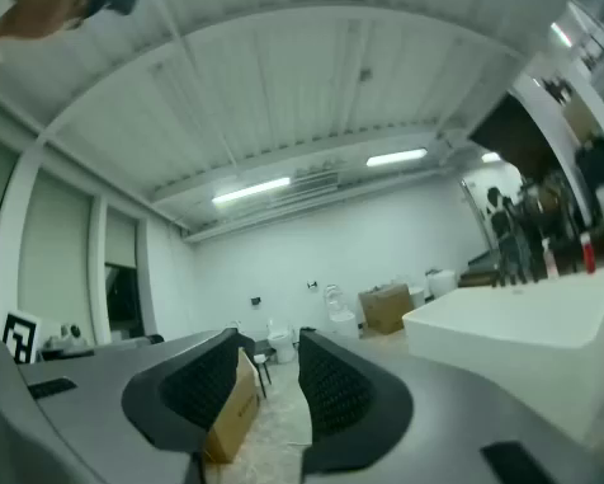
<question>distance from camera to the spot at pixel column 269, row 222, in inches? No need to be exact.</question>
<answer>~153in</answer>
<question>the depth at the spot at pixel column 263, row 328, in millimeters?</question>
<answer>~3436mm</answer>
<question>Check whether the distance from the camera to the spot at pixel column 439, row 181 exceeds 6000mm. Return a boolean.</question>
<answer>false</answer>
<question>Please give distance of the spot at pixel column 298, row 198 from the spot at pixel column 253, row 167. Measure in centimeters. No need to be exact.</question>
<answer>~131cm</answer>
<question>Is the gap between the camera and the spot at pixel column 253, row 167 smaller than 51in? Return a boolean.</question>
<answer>false</answer>
